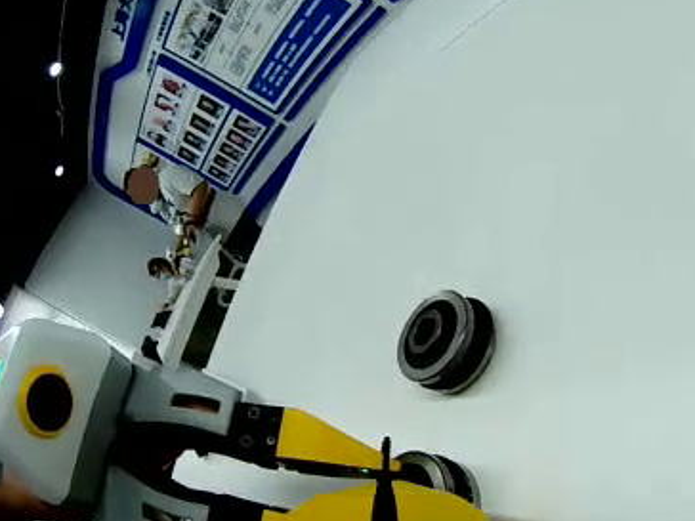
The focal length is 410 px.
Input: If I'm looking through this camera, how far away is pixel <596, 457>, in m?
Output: 0.092m
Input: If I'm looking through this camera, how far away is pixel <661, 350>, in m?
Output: 0.091m
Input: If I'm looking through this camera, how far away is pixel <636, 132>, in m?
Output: 0.137m
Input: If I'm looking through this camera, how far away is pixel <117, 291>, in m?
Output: 3.975m
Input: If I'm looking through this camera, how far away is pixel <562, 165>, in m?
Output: 0.171m
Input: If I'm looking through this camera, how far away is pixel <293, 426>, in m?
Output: 0.139m
